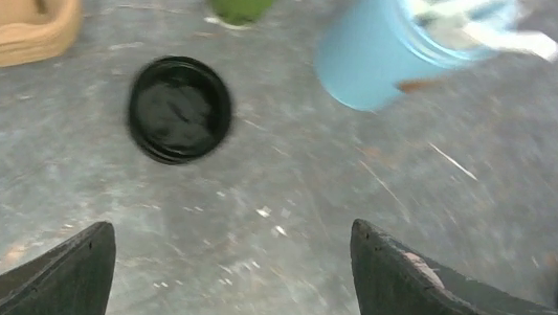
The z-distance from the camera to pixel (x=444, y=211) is 518 millimeters.
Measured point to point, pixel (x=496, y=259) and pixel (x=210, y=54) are 390 millimeters apart.
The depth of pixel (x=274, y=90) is 477 millimeters.
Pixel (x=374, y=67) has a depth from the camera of 419 millimeters.
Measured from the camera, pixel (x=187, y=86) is 395 millimeters away.
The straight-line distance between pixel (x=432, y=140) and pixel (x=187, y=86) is 289 millimeters.
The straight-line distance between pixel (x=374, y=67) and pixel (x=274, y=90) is 108 millimeters.
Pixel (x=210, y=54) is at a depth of 461 millimeters.
